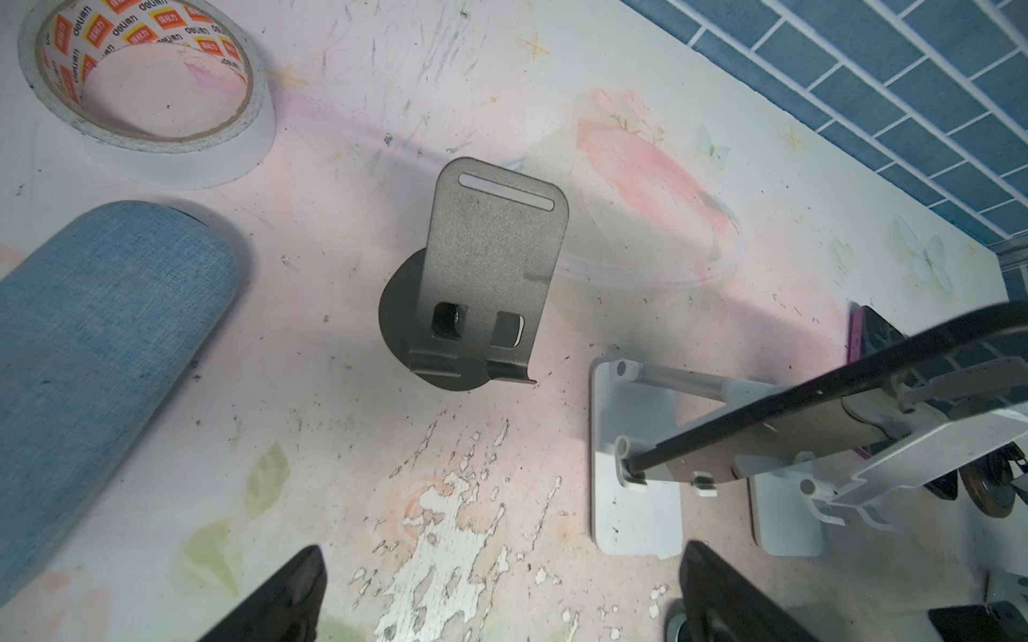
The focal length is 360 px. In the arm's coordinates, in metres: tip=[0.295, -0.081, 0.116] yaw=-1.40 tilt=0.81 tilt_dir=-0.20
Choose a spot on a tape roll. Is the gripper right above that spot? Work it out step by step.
Tape roll: pixel (73, 32)
Spot straight below the gripper: (421, 510)
Offset right in the picture ≈ -0.178 m
Offset up in the picture ≈ 0.209 m
Picture right, in the arm's axes = (cos(yaw), sin(yaw)) = (cos(-1.40), sin(-1.40)) = (0.170, -0.985)
Picture up, in the arm's axes = (-sin(yaw), cos(yaw)) = (0.985, 0.170)
Move = offset right · picture right + offset up · picture up = -0.178 · (0.170, -0.985) + 0.209 · (0.985, 0.170) = (0.176, 0.211) m
Target = tip + move = (0.295, -0.081) + (0.176, 0.211) = (0.471, 0.130) m
Length of the move = √(0.176² + 0.211²) = 0.275 m
Lined up (within 0.02 m)? 0.275 ≥ 0.02, so no
